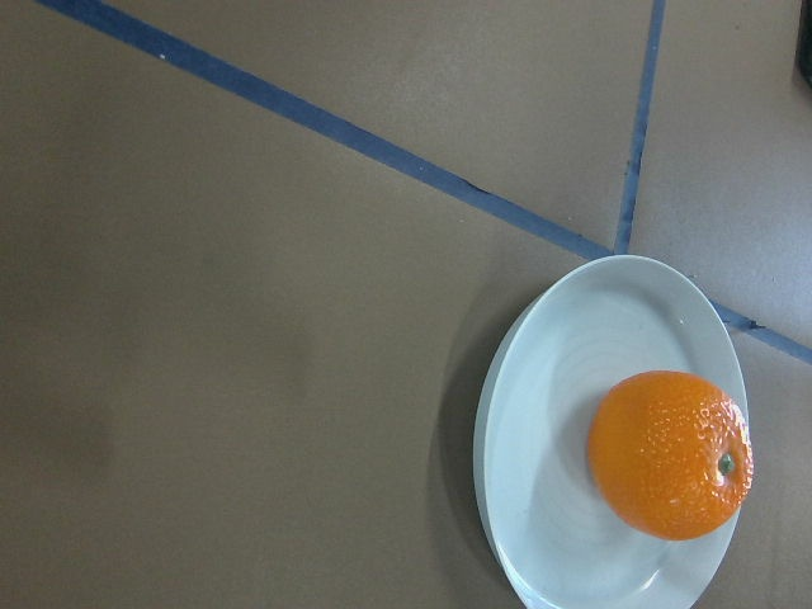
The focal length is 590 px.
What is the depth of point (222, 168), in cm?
21.3
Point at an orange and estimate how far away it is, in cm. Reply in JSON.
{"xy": [667, 454], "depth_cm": 26.0}
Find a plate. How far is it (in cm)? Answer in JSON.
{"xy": [546, 419], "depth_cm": 28.2}
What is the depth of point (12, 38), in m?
0.182
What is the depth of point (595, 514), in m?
0.297
